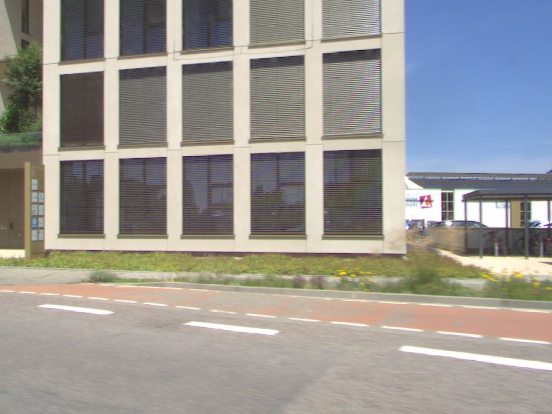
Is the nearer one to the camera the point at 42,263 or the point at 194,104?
the point at 42,263

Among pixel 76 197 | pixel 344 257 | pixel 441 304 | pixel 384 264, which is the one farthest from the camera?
pixel 76 197

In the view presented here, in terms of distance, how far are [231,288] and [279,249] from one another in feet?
26.2

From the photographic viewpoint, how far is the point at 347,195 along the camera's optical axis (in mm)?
19017

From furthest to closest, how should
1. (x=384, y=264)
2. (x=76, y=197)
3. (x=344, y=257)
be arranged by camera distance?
(x=76, y=197)
(x=344, y=257)
(x=384, y=264)

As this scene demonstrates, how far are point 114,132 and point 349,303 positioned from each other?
14.0 metres

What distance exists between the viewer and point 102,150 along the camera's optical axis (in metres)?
19.8

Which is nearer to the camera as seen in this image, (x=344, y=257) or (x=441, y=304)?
(x=441, y=304)

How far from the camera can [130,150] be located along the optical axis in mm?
19668

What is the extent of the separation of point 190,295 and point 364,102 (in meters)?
11.9

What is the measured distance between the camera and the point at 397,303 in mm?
9223

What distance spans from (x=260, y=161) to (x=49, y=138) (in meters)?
8.97

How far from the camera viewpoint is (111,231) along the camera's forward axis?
19.7 metres

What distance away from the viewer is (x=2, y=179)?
80.5ft

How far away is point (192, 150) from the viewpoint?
63.8 ft

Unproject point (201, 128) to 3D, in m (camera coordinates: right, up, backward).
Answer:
(-2.96, 2.99, -19.58)

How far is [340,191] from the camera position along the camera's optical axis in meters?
19.2

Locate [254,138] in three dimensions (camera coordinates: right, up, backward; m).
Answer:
(-0.86, 2.48, -19.14)

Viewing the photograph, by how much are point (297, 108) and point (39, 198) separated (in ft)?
33.5

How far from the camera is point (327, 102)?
19154mm

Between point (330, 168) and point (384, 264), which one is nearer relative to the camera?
point (384, 264)

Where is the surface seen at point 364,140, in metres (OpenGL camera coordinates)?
(3.11, 2.29, -18.85)

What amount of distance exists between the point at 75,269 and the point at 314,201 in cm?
886
